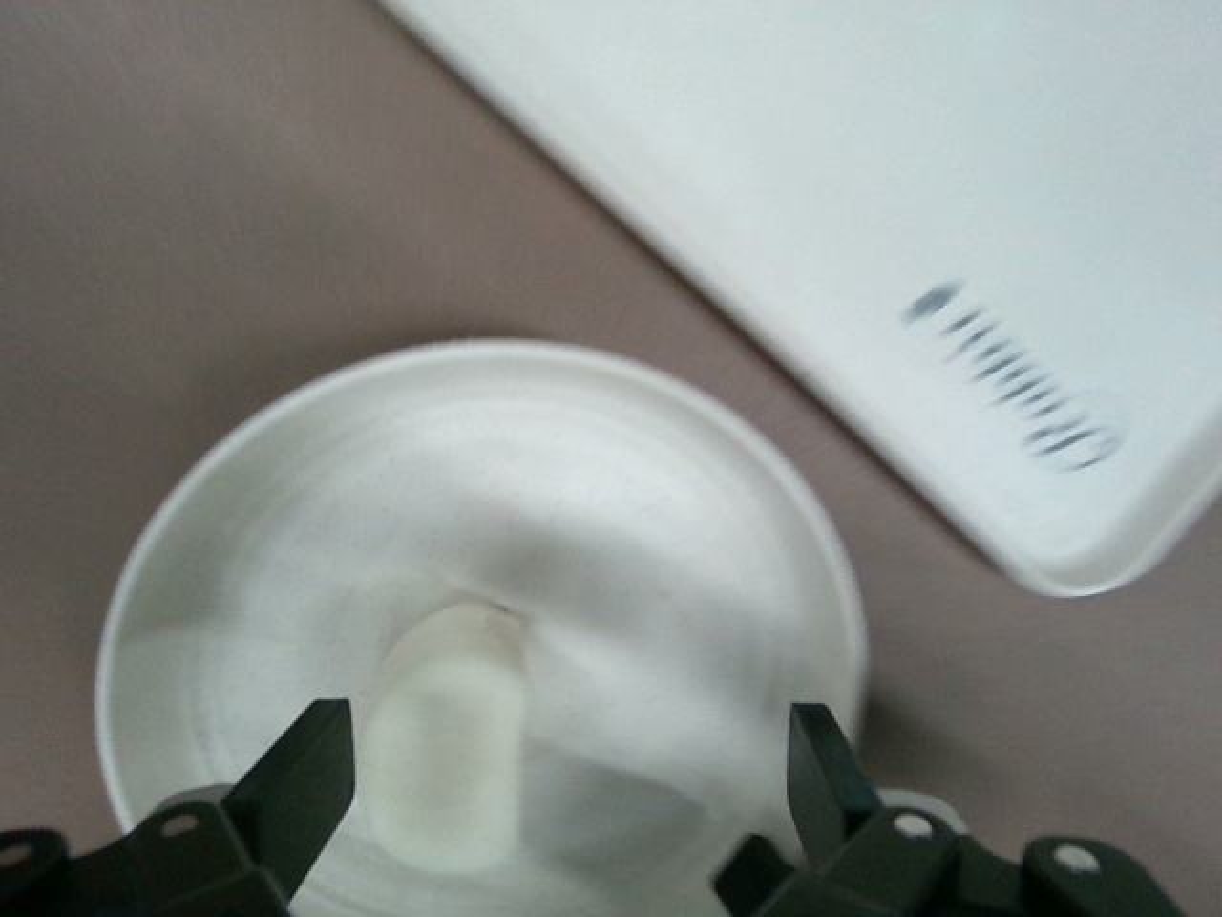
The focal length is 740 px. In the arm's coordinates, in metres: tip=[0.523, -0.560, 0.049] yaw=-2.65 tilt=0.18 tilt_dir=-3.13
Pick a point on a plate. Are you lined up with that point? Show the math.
Plate: pixel (573, 373)
Spot straight below the gripper: (554, 655)
Error right in the image ≈ 0.007 m
Error up in the image ≈ 0.080 m
Image right, in the arm's axes = (cos(yaw), sin(yaw)) = (cos(-2.65), sin(-2.65)) = (-0.882, -0.472)
Image up, in the arm's axes = (-sin(yaw), cos(yaw)) = (0.472, -0.882)
Move = error right * image right + error up * image up = 0.007 * (-0.882, -0.472) + 0.080 * (0.472, -0.882) = (0.032, -0.074) m
New position = tip + move = (0.523, -0.560) + (0.032, -0.074) = (0.555, -0.634) m
Distance to move = sqrt(0.032^2 + (-0.074)^2) = 0.081 m
Lined up (within 0.02 m)? 0.081 >= 0.02, so no
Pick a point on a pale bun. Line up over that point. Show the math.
Pale bun: pixel (449, 765)
Spot straight below the gripper: (554, 655)
Error right in the image ≈ -0.028 m
Error up in the image ≈ -0.008 m
Image right, in the arm's axes = (cos(yaw), sin(yaw)) = (cos(-2.65), sin(-2.65)) = (-0.882, -0.472)
Image up, in the arm's axes = (-sin(yaw), cos(yaw)) = (0.472, -0.882)
Move = error right * image right + error up * image up = -0.028 * (-0.882, -0.472) + (-0.008) * (0.472, -0.882) = (0.021, 0.020) m
New position = tip + move = (0.523, -0.560) + (0.021, 0.020) = (0.544, -0.540) m
Distance to move = sqrt(0.021^2 + 0.020^2) = 0.029 m
Lined up to begin with (within 0.02 m)? 0.029 >= 0.02, so no
